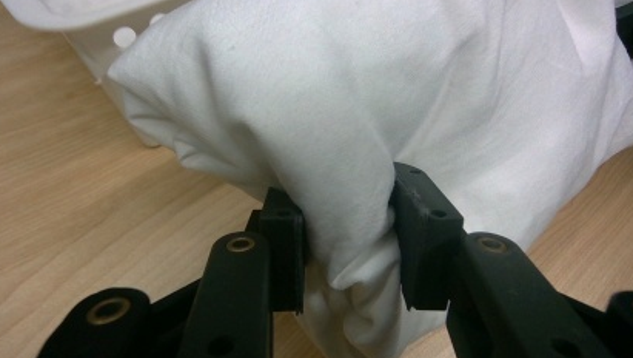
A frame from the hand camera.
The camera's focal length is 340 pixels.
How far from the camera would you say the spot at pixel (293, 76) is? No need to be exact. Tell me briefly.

Approximately 77 mm.

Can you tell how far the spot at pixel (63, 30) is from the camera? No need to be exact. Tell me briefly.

It's 114 mm away.

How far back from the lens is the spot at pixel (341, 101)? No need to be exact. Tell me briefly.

It's 79 mm away.

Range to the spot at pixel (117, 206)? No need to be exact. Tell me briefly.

Looks like 169 mm.

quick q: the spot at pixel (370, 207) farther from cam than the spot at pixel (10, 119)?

no

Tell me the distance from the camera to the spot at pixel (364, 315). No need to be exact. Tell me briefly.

90 mm.

